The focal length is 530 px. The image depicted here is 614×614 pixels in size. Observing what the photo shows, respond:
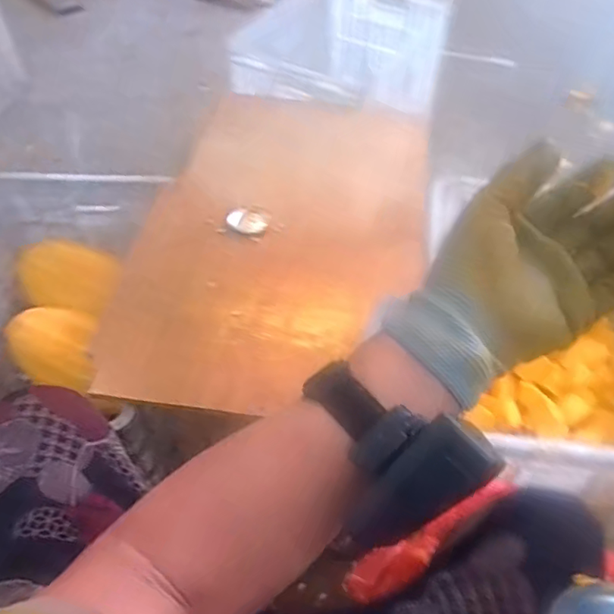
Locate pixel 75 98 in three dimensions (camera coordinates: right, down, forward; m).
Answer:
(-0.632, -0.558, 1.590)

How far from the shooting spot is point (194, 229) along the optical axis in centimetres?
86.5

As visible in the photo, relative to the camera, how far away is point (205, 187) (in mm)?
929

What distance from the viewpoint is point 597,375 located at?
2.555 ft

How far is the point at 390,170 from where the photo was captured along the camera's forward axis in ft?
3.272

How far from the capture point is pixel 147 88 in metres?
1.642

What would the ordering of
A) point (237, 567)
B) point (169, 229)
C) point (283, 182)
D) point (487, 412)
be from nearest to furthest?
point (237, 567), point (487, 412), point (169, 229), point (283, 182)

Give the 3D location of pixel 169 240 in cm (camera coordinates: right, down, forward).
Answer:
(-20.7, -9.5, 84.1)

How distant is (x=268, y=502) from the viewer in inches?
9.33

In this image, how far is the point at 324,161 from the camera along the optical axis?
40.26 inches

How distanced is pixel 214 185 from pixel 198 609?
0.789 metres

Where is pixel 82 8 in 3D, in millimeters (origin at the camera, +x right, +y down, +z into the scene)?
(-750, -983, 1988)

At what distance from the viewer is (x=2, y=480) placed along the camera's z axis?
0.423 meters

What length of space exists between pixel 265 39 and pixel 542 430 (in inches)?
45.04

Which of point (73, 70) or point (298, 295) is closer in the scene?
point (298, 295)

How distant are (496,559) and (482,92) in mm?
1898

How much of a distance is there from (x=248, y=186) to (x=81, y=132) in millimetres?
897

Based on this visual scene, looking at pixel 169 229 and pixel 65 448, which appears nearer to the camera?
pixel 65 448

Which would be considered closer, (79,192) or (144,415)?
(144,415)

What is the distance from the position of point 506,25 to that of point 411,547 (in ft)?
6.768

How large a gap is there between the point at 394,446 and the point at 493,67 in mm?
2019

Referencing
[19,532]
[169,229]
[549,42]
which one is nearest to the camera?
[19,532]

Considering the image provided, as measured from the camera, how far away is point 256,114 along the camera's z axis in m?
1.102
